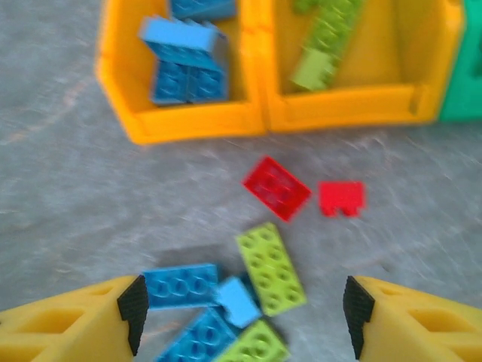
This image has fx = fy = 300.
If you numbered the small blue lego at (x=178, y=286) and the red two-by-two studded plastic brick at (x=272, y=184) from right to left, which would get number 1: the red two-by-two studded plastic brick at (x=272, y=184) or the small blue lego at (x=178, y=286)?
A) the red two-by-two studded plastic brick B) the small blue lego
A) the red two-by-two studded plastic brick
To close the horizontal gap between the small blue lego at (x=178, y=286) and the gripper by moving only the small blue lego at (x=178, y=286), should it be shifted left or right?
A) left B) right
B) right
